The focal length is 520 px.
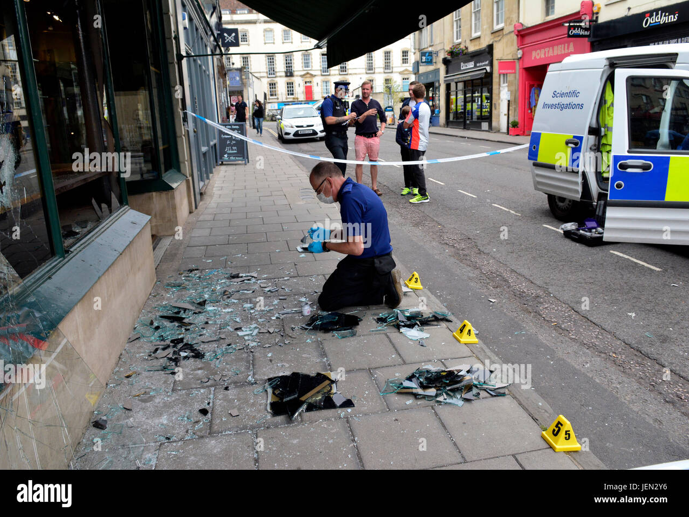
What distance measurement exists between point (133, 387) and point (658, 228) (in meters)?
5.46

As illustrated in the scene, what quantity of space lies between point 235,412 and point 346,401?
678 millimetres

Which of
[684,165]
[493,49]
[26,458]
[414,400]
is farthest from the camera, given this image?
[493,49]

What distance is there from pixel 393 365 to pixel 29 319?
227 centimetres

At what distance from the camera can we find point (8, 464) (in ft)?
7.00

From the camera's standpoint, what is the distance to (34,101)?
10.5 feet

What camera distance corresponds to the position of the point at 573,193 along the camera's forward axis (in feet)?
23.3

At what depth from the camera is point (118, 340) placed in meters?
3.90

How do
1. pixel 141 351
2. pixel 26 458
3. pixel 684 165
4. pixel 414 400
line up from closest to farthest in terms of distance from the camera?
pixel 26 458 < pixel 414 400 < pixel 141 351 < pixel 684 165

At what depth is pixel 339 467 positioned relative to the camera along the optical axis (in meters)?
2.68

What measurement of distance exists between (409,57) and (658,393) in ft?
264

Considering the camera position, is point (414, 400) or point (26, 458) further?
point (414, 400)

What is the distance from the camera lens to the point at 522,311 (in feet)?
16.0

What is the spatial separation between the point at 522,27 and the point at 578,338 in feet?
80.3

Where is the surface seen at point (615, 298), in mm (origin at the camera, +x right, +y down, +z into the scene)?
(2578, 382, 4985)

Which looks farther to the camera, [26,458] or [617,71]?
[617,71]

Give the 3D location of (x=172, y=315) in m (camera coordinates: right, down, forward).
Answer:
(-1.53, 0.50, 4.63)

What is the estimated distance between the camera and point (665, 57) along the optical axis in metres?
6.34

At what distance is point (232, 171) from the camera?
51.3 feet

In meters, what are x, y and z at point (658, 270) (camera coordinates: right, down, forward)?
(3.38, 0.13, 5.65)

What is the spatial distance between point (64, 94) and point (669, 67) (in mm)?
6778

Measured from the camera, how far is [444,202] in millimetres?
9783

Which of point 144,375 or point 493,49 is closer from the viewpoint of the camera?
point 144,375
